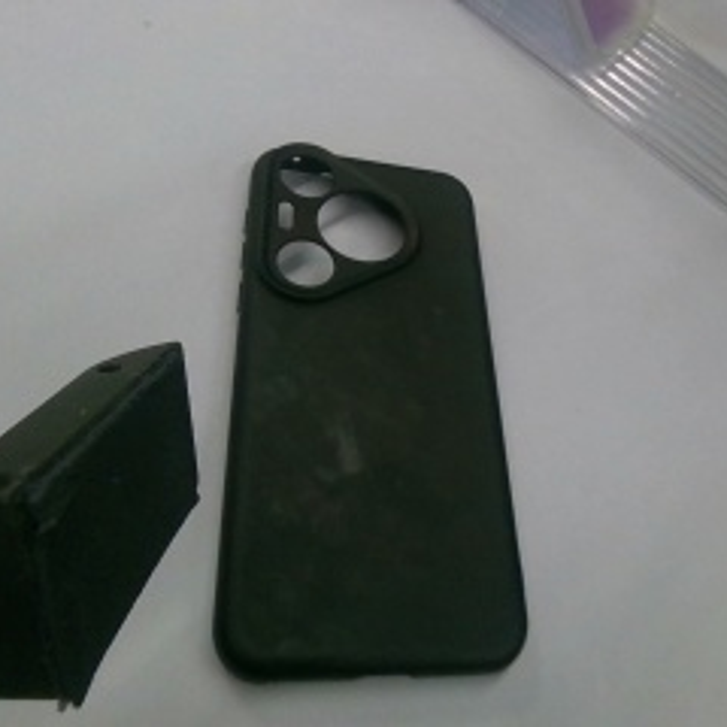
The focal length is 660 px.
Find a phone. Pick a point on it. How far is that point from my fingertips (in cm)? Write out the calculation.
Where the fingertips would meet: at (476, 375), depth ≈ 11.2 cm
Phone: at (365, 455), depth ≈ 17.8 cm
Ahead = object depth - fingertip depth = 17.8 - 11.2 = 6.6 cm
Right of the fingertips ≈ -2.4 cm
Down from the fingertips ≈ 2.3 cm
Total distance = sqrt(ahead^2 + right^2 + down^2) = sqrt(6.6^2 + (-2.4)^2 + 2.3^2) = 7.4 cm
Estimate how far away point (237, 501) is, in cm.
16.4
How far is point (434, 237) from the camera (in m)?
0.222
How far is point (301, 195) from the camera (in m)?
0.221
